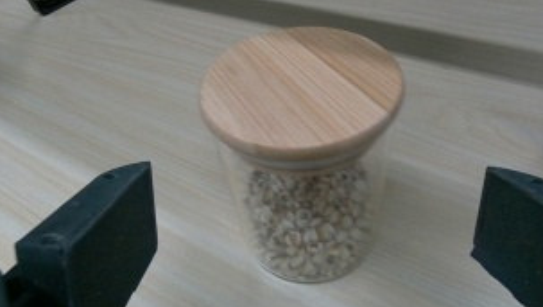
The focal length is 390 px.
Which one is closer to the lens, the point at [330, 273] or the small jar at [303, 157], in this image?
the small jar at [303, 157]

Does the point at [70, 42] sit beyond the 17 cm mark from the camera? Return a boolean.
true

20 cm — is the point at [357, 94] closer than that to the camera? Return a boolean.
true

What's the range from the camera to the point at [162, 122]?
25.5 cm

